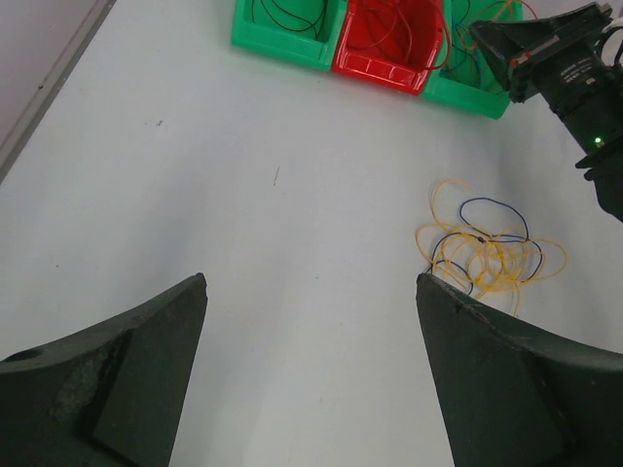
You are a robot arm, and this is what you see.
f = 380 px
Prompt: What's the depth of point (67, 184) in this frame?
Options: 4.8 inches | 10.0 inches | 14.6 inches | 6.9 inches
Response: 14.6 inches

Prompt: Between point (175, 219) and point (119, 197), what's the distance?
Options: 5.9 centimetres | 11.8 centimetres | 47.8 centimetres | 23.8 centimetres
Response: 5.9 centimetres

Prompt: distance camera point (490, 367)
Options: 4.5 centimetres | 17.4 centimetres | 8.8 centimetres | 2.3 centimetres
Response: 8.8 centimetres

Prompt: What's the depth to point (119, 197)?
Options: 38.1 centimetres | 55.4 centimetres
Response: 38.1 centimetres

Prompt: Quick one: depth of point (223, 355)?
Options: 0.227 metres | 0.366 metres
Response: 0.366 metres

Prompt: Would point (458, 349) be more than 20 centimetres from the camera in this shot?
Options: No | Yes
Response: No

